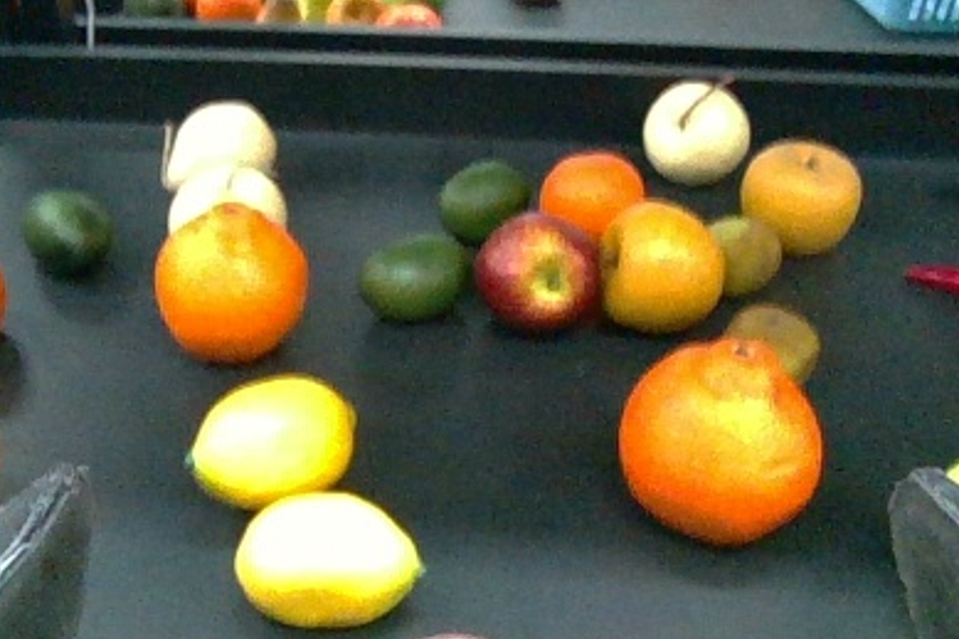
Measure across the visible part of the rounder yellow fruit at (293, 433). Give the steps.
Actual span: about 9.5 cm
Opposite edges: (191, 465), (356, 414)
Span in pixels = sqrt((356 - 191)^2 + (465 - 414)^2) = 173 px
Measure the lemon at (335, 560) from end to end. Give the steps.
Actual span: about 8.6 cm
Opposite edges: (235, 560), (420, 560)
Span in pixels = 420 - 235 = 185 px
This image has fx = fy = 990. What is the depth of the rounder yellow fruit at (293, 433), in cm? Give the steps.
Depth = focal length * actual span / span in pixels = 990 * 9.5 / 173 = 54.4 cm
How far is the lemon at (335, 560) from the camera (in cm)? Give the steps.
Depth = focal length * actual span / span in pixels = 990 * 8.6 / 185 = 46.0 cm
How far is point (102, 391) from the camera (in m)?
0.632
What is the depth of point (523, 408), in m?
0.621
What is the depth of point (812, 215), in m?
0.748
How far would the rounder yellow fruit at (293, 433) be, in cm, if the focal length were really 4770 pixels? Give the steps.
Depth = focal length * actual span / span in pixels = 4770 * 9.5 / 173 = 261.9 cm
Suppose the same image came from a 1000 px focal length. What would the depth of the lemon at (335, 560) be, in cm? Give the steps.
Depth = focal length * actual span / span in pixels = 1000 * 8.6 / 185 = 46.5 cm
